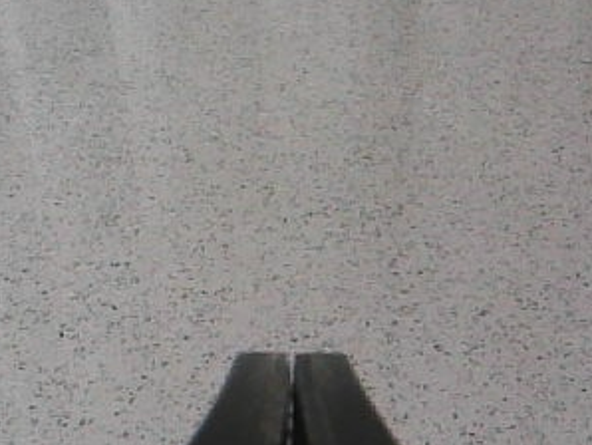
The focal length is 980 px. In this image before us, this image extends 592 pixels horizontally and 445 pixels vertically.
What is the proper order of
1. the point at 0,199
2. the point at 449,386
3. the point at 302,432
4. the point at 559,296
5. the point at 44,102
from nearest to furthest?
the point at 302,432
the point at 449,386
the point at 559,296
the point at 0,199
the point at 44,102

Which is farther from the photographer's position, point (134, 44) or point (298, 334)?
point (134, 44)

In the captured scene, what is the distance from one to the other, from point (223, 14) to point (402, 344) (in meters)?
0.301

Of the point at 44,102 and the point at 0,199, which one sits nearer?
the point at 0,199

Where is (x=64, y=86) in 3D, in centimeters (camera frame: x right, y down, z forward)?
(-13.5, -7.9, 56.7)

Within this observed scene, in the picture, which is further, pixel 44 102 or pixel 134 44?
pixel 134 44

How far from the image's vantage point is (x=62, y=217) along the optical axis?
18.74 inches

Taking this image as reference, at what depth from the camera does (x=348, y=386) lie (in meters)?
0.102

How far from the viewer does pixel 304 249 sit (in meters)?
0.454

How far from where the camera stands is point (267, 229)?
46.5cm

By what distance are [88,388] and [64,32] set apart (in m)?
0.295

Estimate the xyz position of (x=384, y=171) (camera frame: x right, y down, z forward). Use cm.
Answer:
(4.5, -2.6, 49.6)

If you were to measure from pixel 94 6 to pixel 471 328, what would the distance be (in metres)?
0.360

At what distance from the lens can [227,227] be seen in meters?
0.467

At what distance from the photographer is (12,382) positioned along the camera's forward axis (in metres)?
0.399

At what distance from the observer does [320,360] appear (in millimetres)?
112

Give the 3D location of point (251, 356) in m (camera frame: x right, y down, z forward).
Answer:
(-0.005, 0.015, 0.111)

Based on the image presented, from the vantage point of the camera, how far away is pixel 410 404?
38.4 cm

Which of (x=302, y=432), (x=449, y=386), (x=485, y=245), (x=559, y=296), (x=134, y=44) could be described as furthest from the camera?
(x=134, y=44)

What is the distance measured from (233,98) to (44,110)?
0.106 metres

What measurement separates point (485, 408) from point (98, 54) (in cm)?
33.7

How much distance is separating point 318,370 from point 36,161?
429mm

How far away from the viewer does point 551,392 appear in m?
0.385
